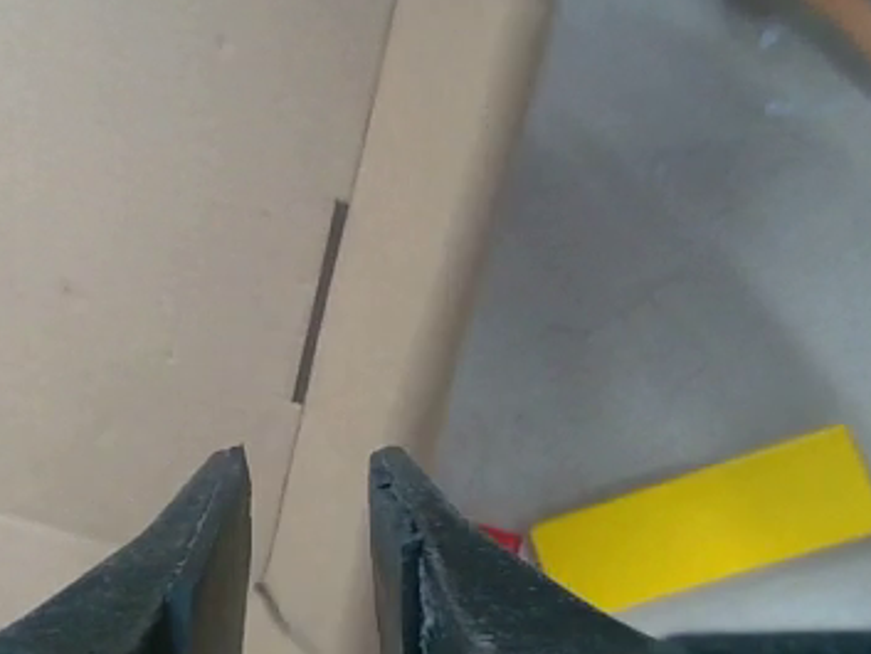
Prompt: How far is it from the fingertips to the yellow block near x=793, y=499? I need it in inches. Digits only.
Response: 6.5

